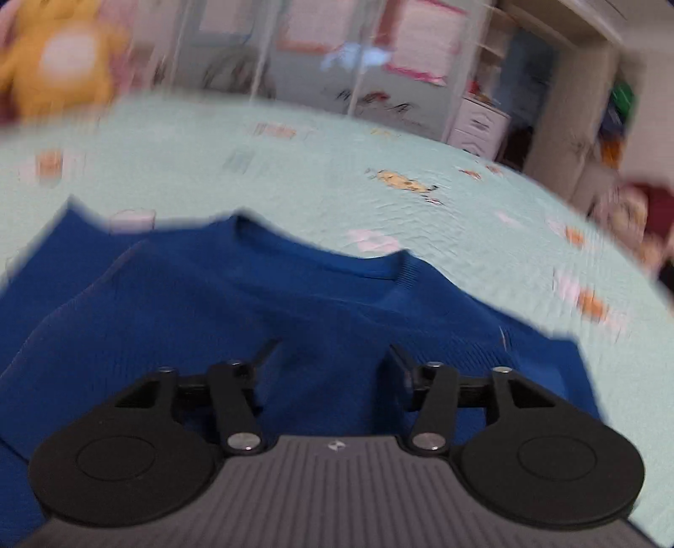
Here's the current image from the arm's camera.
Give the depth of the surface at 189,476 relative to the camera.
1.8 inches
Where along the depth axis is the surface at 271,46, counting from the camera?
65.6 inches
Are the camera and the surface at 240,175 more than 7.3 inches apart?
Yes
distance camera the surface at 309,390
5.1 inches
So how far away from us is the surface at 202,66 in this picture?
67.4 inches
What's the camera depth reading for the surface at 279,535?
1.4 inches
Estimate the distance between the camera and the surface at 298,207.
14.1 inches
